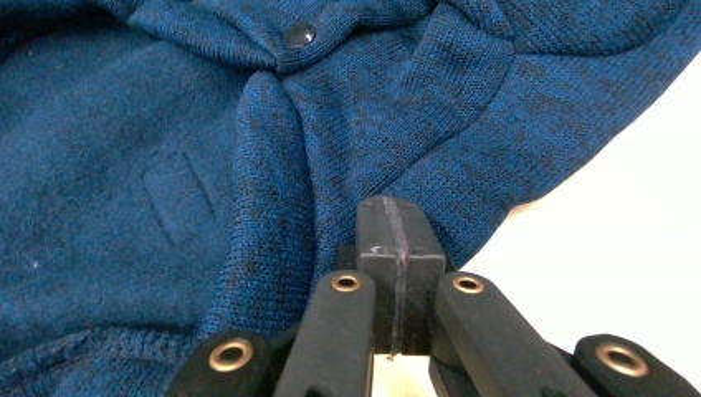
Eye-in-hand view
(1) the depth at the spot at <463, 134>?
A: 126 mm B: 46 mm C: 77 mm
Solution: A
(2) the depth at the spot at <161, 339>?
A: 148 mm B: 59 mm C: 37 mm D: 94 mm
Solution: D
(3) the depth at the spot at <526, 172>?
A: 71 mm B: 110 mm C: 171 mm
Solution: B
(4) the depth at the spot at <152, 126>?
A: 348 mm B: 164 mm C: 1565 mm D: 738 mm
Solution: B
